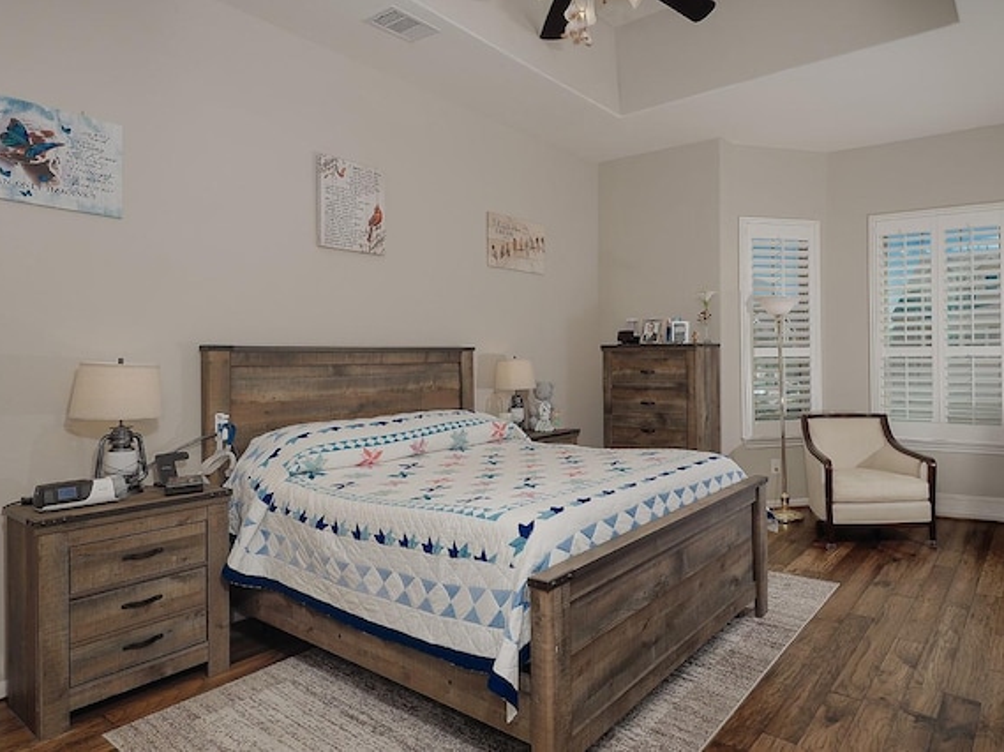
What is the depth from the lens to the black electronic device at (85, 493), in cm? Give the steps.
Edges: (31, 499), (128, 487)
True size across the view: about 34.4 cm
Apparent size = sqrt((128 - 31)^2 + (499 - 487)^2) = 98 px
Focal length: about 680 px
Distance from the camera = focal length * true size / apparent size = 680 * 34.4 / 98 = 238.7 cm
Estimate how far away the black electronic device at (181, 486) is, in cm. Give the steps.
Edges: (163, 487), (205, 482)
True size across the view: about 16.7 cm
Apparent size = sqrt((205 - 163)^2 + (487 - 482)^2) = 42 px
Distance from the camera = focal length * true size / apparent size = 680 * 16.7 / 42 = 270.4 cm
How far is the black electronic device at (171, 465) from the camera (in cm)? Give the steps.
Edges: (163, 452), (163, 486)
True size across the view: about 13.2 cm
Apparent size = 486 - 452 = 34 px
Distance from the camera = focal length * true size / apparent size = 680 * 13.2 / 34 = 264.0 cm
